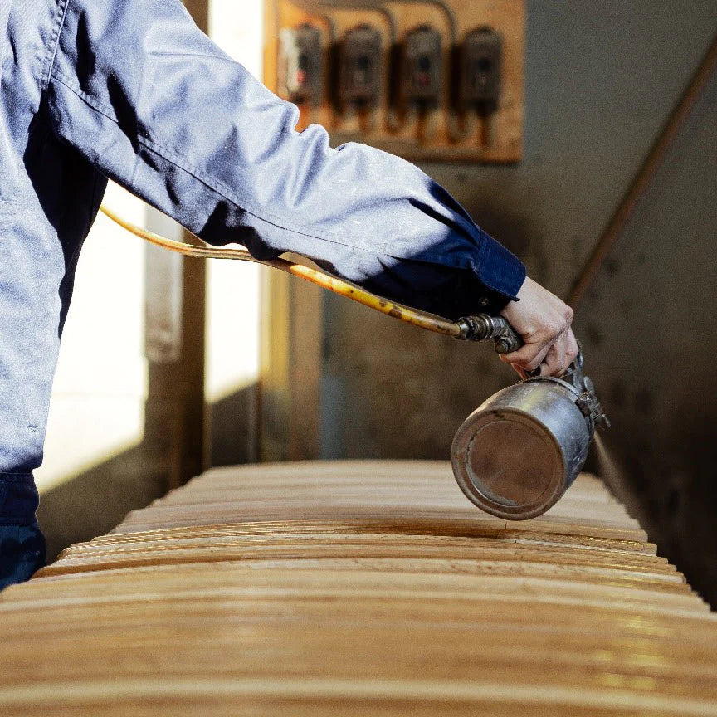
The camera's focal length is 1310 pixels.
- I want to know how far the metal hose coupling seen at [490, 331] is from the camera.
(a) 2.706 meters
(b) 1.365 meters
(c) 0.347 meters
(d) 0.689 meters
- (b)
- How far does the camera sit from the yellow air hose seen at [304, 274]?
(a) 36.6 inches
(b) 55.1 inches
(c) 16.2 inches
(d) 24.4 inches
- (b)
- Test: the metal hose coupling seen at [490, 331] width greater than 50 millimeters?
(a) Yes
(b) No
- (b)
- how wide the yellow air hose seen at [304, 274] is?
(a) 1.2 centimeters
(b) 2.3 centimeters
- (a)
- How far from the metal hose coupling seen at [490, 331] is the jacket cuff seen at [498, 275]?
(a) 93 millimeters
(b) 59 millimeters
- (b)
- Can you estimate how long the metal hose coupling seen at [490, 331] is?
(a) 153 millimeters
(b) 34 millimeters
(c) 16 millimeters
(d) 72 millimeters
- (d)
